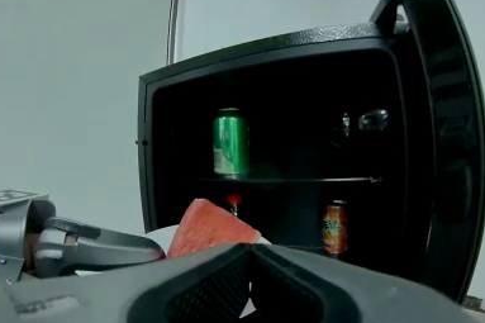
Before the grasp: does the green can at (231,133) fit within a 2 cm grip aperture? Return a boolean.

false

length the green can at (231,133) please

Estimated 10.9 cm.

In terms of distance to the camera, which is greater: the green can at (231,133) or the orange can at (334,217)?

The orange can is further away.

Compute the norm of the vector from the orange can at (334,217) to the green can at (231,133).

About 28.3 cm.

